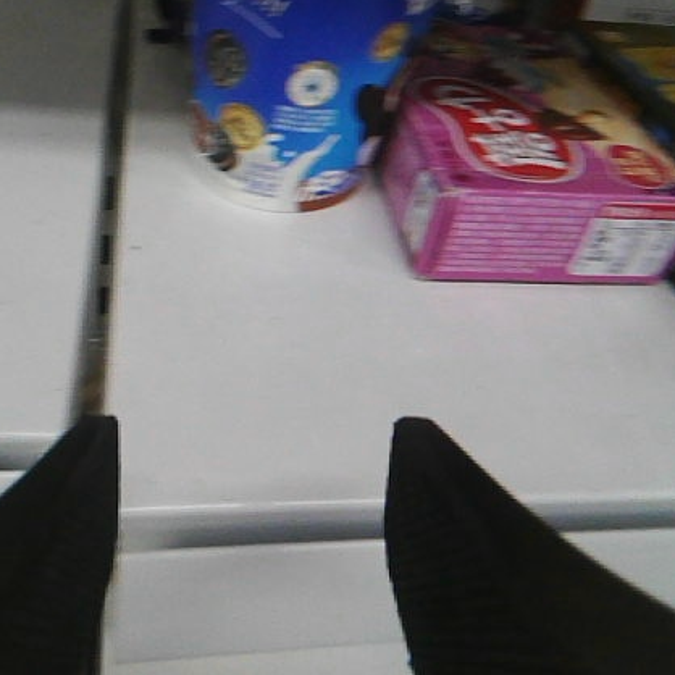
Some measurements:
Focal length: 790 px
Quick one: is the biscuit pack at column 522, row 175 leftward of the tool tip?

no

What's the distance from my viewpoint to the biscuit pack at column 522, row 175, in cm?

Seen from the camera, the biscuit pack at column 522, row 175 lies at a depth of 24.8 centimeters.

